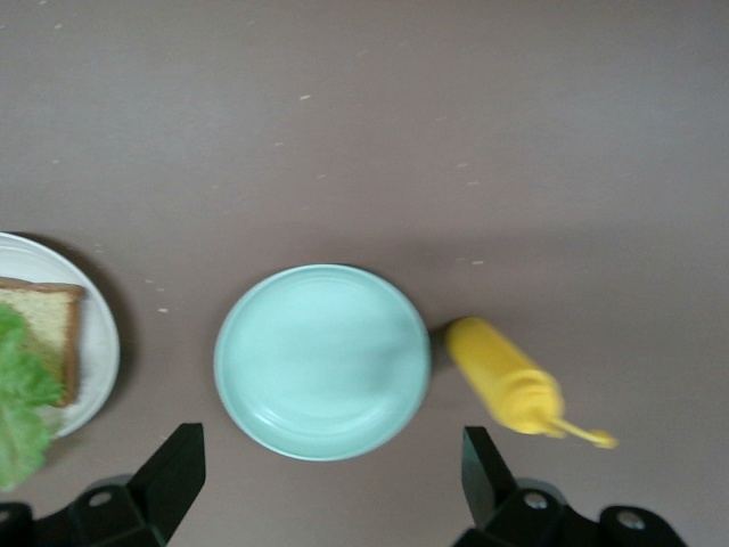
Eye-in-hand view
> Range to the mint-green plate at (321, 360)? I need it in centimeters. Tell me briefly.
The distance between the lens and the mint-green plate at (321, 360) is 43.9 cm.
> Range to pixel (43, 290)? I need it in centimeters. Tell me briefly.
The distance between the lens and pixel (43, 290) is 38.3 cm.
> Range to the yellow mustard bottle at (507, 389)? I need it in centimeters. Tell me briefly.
The distance between the lens and the yellow mustard bottle at (507, 389) is 31.4 cm.
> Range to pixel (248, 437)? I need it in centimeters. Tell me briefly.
The distance between the lens and pixel (248, 437) is 45.4 cm.
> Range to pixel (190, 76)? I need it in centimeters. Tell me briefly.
The distance between the lens and pixel (190, 76) is 37.8 cm.
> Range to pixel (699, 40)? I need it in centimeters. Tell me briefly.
The distance between the lens and pixel (699, 40) is 41.5 cm.
